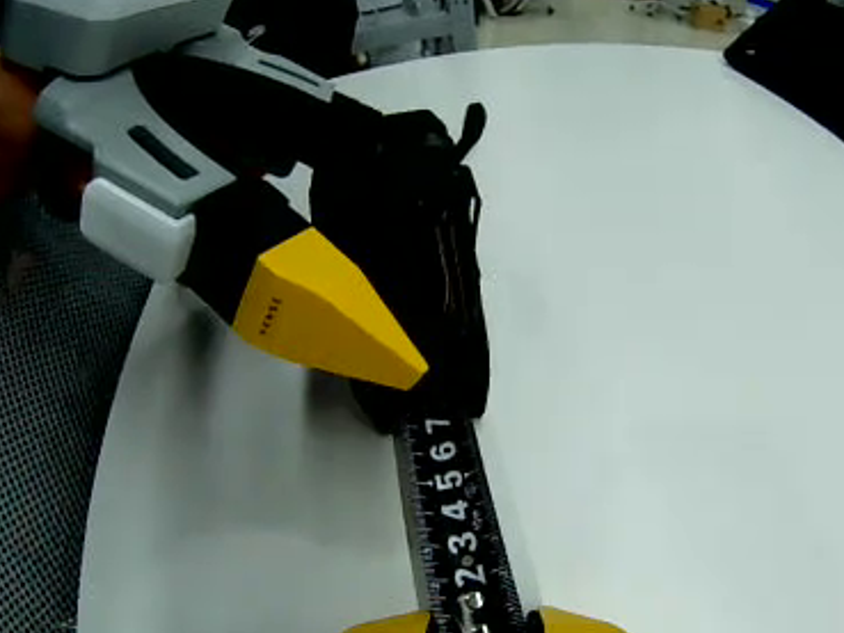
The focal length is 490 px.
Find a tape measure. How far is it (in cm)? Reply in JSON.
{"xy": [463, 567], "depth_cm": 11.2}
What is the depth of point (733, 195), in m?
0.24
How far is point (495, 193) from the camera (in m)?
0.25
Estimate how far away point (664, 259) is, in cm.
21.1
